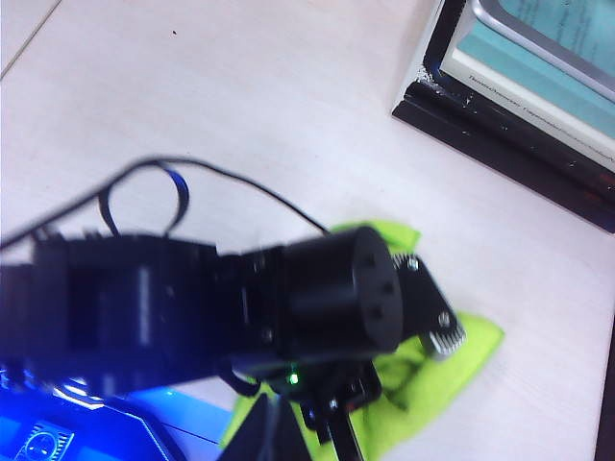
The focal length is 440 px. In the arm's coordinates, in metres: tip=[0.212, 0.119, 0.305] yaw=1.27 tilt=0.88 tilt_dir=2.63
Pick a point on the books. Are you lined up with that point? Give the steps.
Books: pixel (538, 78)
Spot straight below the gripper: (218, 373)
Gap right in the picture ≈ 0.264 m
Gap up in the picture ≈ 0.265 m
Picture right, in the arm's axes = (cos(yaw), sin(yaw)) = (cos(1.27), sin(1.27)) = (0.296, 0.955)
Picture up, in the arm's axes = (-sin(yaw), cos(yaw)) = (-0.955, 0.296)
Move = gap right * picture right + gap up * picture up = 0.264 * (0.296, 0.955) + 0.265 * (-0.955, 0.296) = (-0.175, 0.331) m
New position = tip + move = (0.212, 0.119) + (-0.175, 0.331) = (0.037, 0.450) m
Length of the move = sqrt((-0.175)^2 + 0.331^2) = 0.374 m
Lined up (within 0.02 m)? 0.374 >= 0.02, so no
